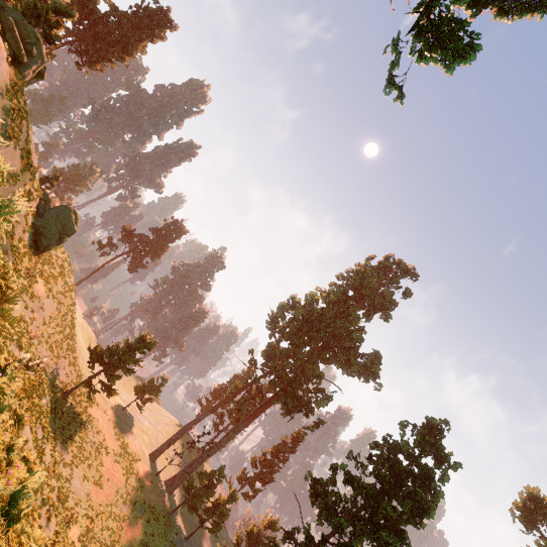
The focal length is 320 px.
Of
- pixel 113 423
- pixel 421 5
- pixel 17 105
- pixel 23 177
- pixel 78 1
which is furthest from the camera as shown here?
pixel 78 1

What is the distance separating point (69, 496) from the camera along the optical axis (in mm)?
21940

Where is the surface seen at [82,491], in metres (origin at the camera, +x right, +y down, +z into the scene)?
(-13.80, 15.69, 23.62)

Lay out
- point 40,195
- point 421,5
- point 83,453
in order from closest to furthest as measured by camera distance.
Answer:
point 421,5 < point 40,195 < point 83,453

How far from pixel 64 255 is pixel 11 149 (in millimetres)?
15862

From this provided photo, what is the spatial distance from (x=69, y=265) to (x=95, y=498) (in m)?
19.9

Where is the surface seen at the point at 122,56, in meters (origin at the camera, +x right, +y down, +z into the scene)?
(-20.03, -28.97, 41.14)

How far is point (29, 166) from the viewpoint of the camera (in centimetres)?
2016

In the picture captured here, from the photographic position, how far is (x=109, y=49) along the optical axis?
4196 cm

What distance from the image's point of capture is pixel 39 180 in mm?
36583

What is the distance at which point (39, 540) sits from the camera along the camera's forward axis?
30.1 ft

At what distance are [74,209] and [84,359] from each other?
18.8m

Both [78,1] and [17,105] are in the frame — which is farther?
[78,1]

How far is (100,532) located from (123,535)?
7.93 feet

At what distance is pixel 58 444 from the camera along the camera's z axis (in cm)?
2369

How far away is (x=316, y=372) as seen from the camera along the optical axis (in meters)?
38.6

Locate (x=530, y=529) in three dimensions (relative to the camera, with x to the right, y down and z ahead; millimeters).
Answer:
(26164, 25965, 34845)

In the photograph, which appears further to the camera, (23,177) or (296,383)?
(296,383)

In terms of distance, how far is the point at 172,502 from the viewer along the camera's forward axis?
3497 centimetres

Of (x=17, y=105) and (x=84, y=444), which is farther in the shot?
(x=84, y=444)

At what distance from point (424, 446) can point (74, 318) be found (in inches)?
1301

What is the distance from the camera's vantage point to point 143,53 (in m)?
43.4

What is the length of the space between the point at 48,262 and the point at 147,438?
26479mm
